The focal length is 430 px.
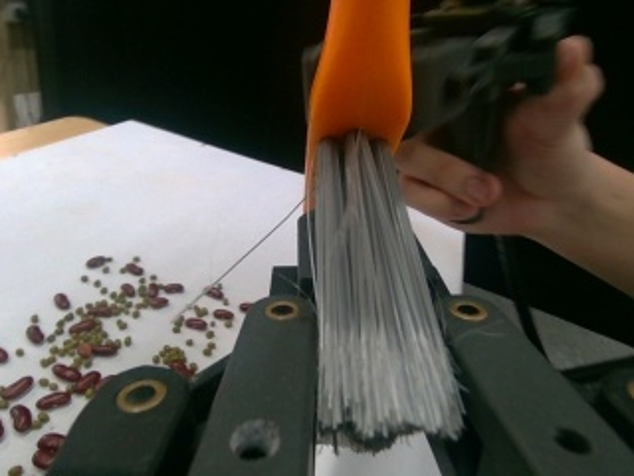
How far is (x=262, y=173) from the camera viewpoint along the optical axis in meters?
0.56

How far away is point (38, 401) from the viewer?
224 mm

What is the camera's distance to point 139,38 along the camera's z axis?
3.518ft

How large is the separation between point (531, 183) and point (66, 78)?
1411mm

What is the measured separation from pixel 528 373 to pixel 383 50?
69mm

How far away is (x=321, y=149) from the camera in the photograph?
0.10m

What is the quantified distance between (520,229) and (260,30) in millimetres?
841

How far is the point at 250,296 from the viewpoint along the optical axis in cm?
34.2

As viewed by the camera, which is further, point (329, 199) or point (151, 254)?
point (151, 254)

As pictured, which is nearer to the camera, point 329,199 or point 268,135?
point 329,199

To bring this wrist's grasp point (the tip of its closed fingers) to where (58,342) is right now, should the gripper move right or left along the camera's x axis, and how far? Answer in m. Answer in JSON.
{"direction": "left", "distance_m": 0.169}

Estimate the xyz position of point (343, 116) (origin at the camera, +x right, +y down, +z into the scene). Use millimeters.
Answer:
(6, -29, 102)

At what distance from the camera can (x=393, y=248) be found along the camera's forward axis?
0.08 m

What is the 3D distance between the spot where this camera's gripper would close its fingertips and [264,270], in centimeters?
27.1

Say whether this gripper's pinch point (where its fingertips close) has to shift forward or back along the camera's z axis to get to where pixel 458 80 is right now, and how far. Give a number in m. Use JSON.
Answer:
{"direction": "forward", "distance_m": 0.034}

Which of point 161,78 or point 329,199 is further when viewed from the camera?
point 161,78

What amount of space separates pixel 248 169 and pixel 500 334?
0.52 meters

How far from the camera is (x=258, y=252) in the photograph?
0.40 metres

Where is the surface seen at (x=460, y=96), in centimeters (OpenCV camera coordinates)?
(4.9, -4.9, 14.8)

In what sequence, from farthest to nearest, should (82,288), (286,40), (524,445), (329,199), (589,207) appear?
(286,40) > (82,288) > (589,207) > (329,199) > (524,445)

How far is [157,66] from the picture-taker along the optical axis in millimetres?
1073

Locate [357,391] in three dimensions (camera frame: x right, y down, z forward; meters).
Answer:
(0.006, 0.022, 0.063)

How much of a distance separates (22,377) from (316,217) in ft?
0.76

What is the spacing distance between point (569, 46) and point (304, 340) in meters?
0.15

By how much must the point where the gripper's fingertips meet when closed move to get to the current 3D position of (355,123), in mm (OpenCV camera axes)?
(2, -29, -9)

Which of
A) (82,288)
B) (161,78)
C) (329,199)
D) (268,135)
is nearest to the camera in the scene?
(329,199)

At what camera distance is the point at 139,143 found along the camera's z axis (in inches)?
22.19
